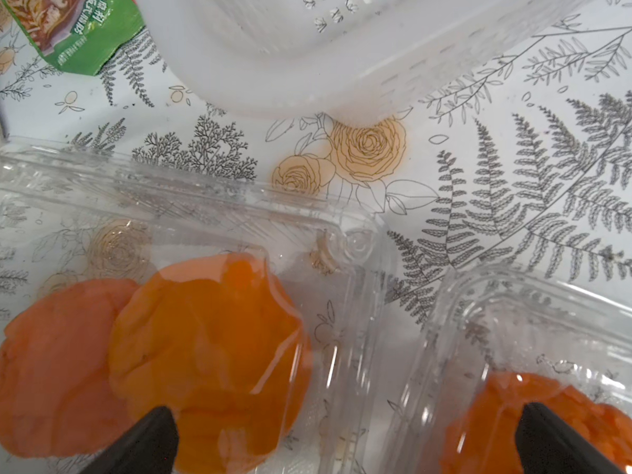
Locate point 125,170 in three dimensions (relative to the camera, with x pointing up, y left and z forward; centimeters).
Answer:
(3.6, 10.8, 21.1)

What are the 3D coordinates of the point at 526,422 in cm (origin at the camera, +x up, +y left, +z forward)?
(-4.5, -5.4, 8.9)

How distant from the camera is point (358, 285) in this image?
16.9 cm

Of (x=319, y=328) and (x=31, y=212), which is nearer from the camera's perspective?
(x=319, y=328)

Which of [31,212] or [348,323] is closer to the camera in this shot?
[348,323]

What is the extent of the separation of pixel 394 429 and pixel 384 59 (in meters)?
0.143

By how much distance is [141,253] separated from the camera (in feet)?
0.656

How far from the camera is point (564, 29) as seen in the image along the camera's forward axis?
16.2 cm

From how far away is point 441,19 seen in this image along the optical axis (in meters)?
0.069

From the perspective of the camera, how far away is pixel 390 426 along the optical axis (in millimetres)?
157

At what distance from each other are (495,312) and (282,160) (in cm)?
12.5

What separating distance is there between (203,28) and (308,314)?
0.123 meters

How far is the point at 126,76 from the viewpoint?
221 mm

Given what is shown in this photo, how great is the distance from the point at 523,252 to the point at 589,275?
2.7 cm

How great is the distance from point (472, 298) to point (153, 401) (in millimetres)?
129

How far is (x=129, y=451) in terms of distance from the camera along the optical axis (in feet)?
0.269

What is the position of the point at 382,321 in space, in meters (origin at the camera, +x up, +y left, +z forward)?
(-0.036, -0.031, 0.164)

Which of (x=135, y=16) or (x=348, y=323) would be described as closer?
(x=348, y=323)

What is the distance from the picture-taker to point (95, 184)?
214 millimetres

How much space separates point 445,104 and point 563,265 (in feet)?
0.291

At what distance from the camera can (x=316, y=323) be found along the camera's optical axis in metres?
0.171
